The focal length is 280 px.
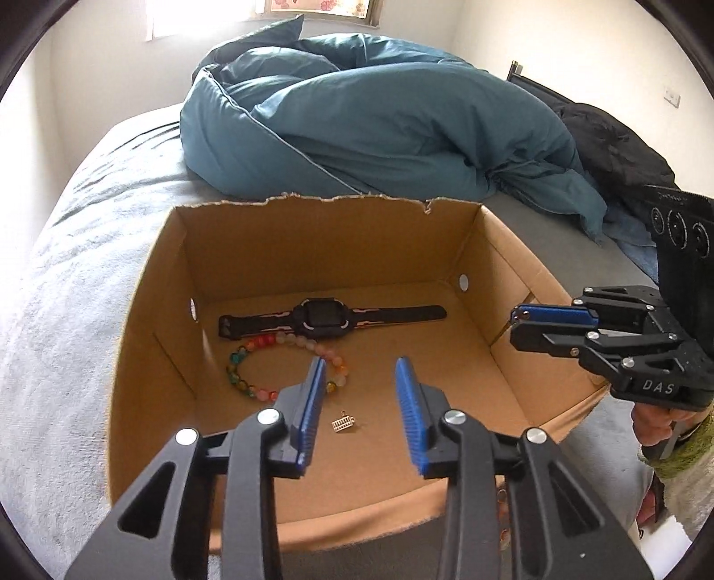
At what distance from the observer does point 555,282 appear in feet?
0.613

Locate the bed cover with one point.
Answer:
(80, 250)

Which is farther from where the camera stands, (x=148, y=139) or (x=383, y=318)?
(x=148, y=139)

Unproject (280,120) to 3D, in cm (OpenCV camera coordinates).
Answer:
(-11.6, -27.2, 33.7)

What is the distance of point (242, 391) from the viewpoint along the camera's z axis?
0.654 ft

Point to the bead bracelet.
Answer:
[250,357]

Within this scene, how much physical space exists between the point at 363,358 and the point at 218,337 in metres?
0.133

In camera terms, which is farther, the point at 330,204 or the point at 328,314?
the point at 328,314

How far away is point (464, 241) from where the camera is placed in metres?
0.289

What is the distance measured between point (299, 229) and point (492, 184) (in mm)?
591

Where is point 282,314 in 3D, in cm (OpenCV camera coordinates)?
(-7.0, 1.2, 24.9)

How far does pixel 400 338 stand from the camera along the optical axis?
26.6 cm

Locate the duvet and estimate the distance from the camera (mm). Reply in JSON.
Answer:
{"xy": [379, 121], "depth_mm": 346}

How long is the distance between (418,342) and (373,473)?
5.26 inches

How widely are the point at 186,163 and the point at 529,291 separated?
0.587m

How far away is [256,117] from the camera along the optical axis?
0.341m

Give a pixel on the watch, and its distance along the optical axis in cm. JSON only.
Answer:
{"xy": [328, 318], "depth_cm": 24.7}

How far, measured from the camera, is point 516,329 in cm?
13.1

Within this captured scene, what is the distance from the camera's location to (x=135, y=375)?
0.314ft

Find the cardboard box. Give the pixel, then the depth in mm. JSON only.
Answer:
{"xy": [147, 321], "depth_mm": 119}

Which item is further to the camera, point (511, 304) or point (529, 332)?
point (511, 304)

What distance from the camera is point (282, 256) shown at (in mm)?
239

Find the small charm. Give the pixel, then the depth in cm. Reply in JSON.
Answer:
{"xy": [342, 422], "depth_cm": 19.8}
